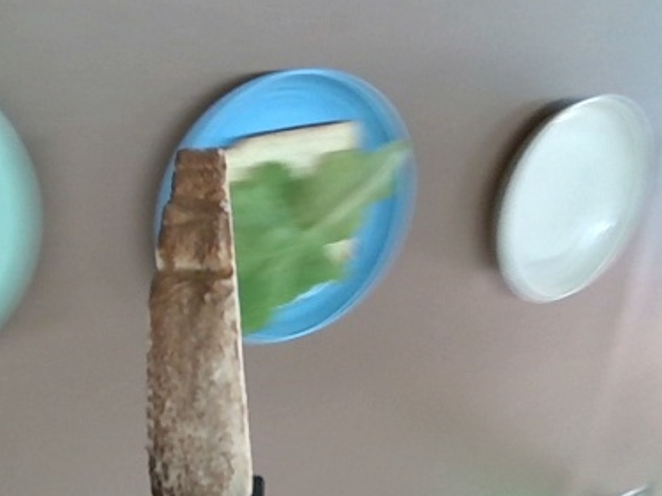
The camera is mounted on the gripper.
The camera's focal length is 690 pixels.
The point at (244, 37) sits 45 cm from the camera.
The range from the camera to the blue plate near (389, 226) is 55 cm.
The direct distance between the point at (62, 248) and the blue plate near (389, 226) works out to 25 cm.
The slice near (200, 373) appears at a camera distance of 13 cm.
Of the point at (413, 126) and the point at (45, 101), the more distant from the viewpoint is the point at (413, 126).
